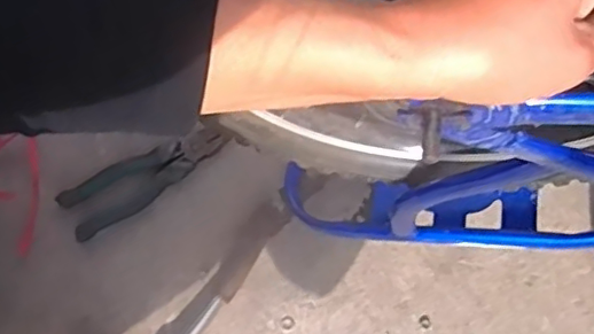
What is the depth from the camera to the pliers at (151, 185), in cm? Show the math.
Edges: (78, 224), (230, 140)
Real size parallel to the image plane: about 18.0 cm
Size in pixels = sqrt((230 - 78)^2 + (224 - 140)^2) = 174 px
Focal length: about 660 px
Depth = focal length * real size / size in pixels = 660 * 18.0 / 174 = 68.3 cm
